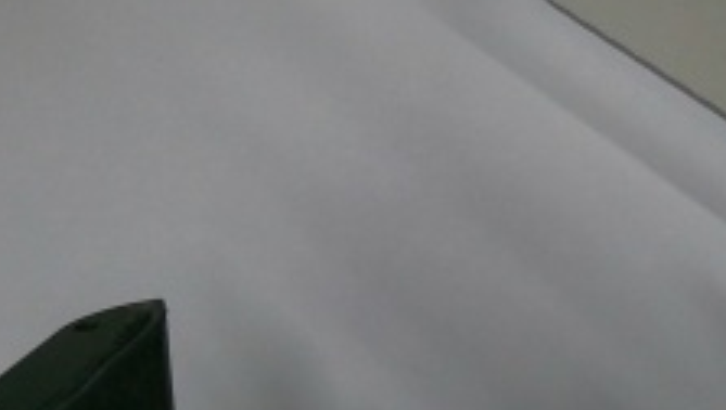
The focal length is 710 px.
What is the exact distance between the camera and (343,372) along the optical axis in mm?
130

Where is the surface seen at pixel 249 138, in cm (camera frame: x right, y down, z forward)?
(-2.5, -1.4, 16.0)

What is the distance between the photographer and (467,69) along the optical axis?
0.532ft

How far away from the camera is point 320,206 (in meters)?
0.15

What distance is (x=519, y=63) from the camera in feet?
0.53

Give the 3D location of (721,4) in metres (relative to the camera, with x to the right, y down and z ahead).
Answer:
(0.066, -0.037, 0.130)

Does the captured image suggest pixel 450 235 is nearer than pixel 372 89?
Yes

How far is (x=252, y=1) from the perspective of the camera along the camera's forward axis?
0.597 feet

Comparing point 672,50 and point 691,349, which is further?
point 672,50

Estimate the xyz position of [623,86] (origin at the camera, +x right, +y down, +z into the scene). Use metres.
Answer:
(0.057, -0.026, 0.154)

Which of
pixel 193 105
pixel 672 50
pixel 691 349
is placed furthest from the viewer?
pixel 193 105

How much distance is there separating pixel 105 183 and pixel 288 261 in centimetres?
4.7

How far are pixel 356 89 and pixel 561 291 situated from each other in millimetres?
65

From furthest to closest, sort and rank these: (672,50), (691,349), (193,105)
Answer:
(193,105), (672,50), (691,349)

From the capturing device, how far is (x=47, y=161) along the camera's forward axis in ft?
0.54

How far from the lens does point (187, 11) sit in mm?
183

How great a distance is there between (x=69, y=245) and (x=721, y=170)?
13.6 centimetres

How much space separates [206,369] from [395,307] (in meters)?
0.04

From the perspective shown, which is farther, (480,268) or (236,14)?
(236,14)

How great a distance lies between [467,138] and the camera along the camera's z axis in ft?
0.50

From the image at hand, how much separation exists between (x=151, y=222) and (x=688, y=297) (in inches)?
4.30

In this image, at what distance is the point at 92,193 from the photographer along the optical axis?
15.9cm

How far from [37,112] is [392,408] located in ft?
0.36
